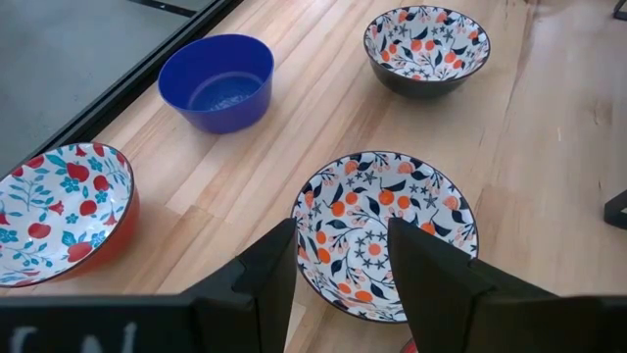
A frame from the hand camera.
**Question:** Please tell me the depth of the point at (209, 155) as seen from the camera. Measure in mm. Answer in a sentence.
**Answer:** Measured from the camera, the point at (209, 155) is 321 mm away.

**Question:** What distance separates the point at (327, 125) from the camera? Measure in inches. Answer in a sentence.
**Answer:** In camera coordinates, the point at (327, 125) has a depth of 13.0 in.

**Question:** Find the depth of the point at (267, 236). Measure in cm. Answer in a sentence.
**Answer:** From the viewpoint of this photo, the point at (267, 236) is 8.9 cm away.

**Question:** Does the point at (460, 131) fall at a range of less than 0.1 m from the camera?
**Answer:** no

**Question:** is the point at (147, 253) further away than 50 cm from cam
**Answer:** no

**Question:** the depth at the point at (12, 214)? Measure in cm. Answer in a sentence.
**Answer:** From the viewpoint of this photo, the point at (12, 214) is 25.4 cm away.

